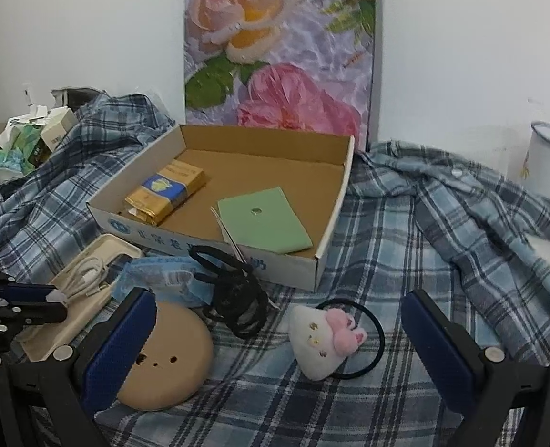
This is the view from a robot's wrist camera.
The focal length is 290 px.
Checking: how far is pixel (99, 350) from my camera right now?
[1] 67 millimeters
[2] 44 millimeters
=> [1]
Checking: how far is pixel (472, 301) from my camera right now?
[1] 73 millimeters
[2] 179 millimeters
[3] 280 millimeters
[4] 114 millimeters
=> [2]
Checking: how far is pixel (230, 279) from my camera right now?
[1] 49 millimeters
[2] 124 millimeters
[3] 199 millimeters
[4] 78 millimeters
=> [3]
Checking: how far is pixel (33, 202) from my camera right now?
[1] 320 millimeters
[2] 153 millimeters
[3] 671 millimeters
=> [1]
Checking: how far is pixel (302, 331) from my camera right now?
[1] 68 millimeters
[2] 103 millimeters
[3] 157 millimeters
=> [3]
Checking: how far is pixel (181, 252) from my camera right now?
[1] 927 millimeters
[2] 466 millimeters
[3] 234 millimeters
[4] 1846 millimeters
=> [3]
